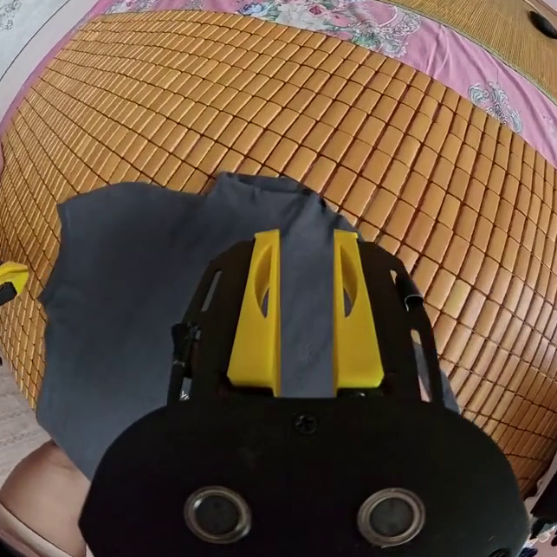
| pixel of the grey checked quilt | Not in frame. |
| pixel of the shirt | 124,294 |
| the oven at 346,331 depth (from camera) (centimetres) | Oven not visible. |
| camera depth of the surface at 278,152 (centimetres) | 22.2 |
